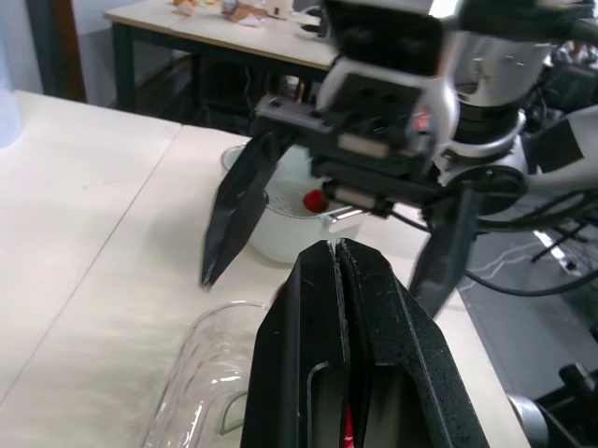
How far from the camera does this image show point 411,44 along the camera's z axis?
125mm

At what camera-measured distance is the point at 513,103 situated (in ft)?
0.762

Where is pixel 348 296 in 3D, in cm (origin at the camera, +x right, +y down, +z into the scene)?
(0.9, 1.4, 7.3)

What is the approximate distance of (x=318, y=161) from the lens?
0.154 metres

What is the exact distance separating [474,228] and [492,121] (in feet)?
0.470

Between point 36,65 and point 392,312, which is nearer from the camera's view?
point 392,312

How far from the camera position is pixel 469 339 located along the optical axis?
37.4cm

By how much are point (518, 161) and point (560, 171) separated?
0.027m

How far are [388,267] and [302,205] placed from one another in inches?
14.94

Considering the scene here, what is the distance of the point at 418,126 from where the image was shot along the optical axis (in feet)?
0.462

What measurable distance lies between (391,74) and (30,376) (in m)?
0.296

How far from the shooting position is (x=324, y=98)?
146 mm

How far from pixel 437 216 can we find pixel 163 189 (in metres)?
0.391

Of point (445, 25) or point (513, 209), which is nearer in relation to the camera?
point (445, 25)

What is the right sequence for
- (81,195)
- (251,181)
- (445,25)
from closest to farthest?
(445,25)
(251,181)
(81,195)

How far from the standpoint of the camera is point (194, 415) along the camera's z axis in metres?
0.252

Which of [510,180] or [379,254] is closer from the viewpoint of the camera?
[379,254]

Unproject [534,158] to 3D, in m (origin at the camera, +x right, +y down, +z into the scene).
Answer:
(0.174, -0.050, 0.272)

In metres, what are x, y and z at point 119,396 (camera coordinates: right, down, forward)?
(-0.125, 0.118, 0.253)

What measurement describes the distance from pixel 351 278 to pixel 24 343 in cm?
30.0

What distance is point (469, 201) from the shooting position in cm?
14.1

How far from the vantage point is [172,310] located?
1.048ft

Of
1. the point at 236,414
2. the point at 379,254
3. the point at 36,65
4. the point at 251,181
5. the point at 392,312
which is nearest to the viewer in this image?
the point at 392,312
